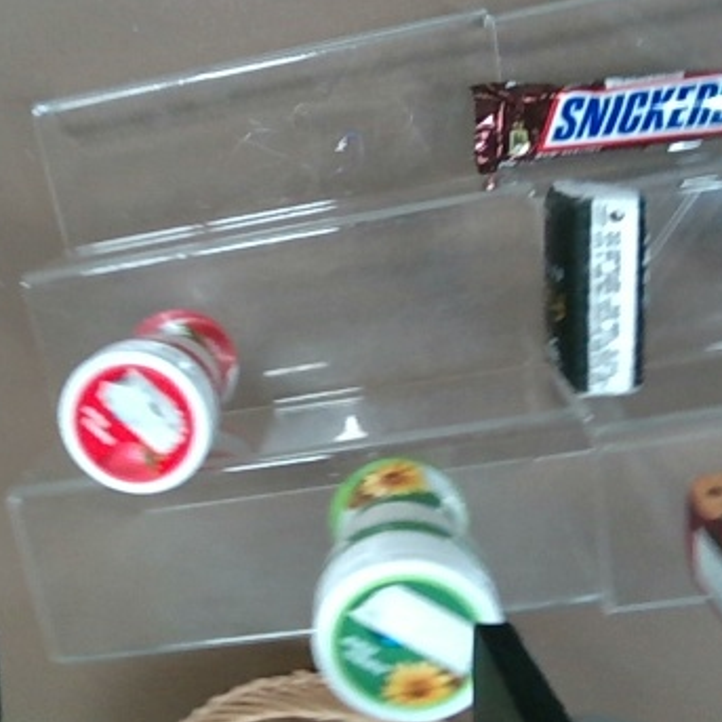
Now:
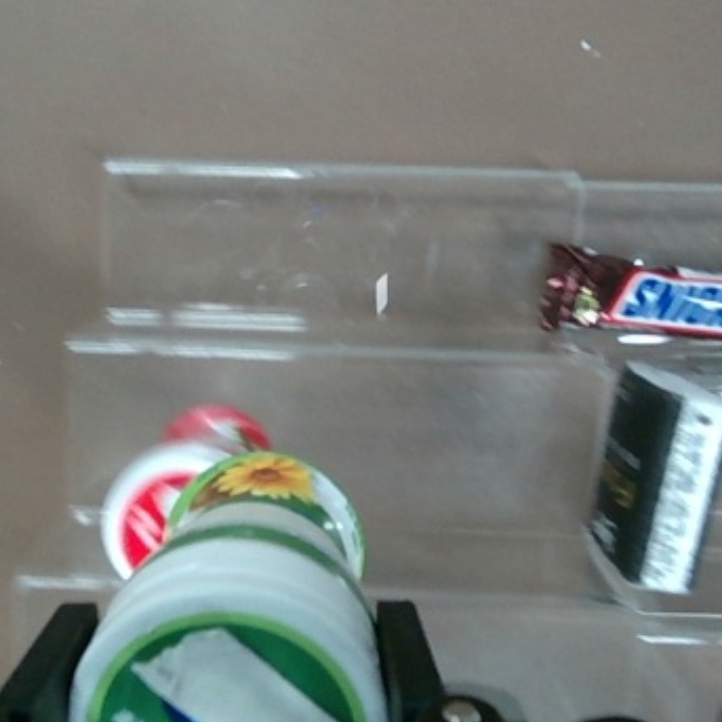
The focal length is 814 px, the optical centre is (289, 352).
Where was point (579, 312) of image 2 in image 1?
[514, 147]
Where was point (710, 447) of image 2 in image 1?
[627, 242]
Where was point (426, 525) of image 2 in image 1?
[415, 390]
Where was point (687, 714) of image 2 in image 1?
[657, 508]
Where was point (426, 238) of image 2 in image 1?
[353, 110]
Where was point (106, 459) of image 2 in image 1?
hidden
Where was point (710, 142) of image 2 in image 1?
out of view
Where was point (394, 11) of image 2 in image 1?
out of view
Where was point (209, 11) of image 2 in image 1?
out of view
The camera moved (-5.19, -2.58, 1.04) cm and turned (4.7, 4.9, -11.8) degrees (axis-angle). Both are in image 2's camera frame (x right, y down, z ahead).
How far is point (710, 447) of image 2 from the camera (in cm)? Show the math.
Match in image 1: (627, 242)
Lens distortion: small
Without the rotation = (627, 242) rotated by (-4.7, -4.9, 11.8) degrees = (555, 373)
Shift in x = 555 − 710 = -155 px
Pixels from centre = 555 − 289 = 266 px
Depth = (focal length × move right − pixels from centre × move ahead) ÷ shift = (814 × (-5.19) − 266 × 1.04) ÷ (-155) = (-4224.66 − 276.64) ÷ (-155) = -4501.3 ÷ (-155) = 29.0 cm
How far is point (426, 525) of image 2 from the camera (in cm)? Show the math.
Match in image 1: (415, 390)
Lens distortion: small
Without the rotation = (415, 390) rotated by (-4.7, -4.9, 11.8) degrees = (328, 474)
Shift in x = 328 − 426 = -98 px
Pixels from centre = 328 − 289 = 39 px
Depth = (focal length × move right − pixels from centre × move ahead) ÷ shift = (814 × (-5.19) − 39 × 1.04) ÷ (-98) = (-4224.66 − 40.56) ÷ (-98) = -4265.22 ÷ (-98) = 43.5 cm
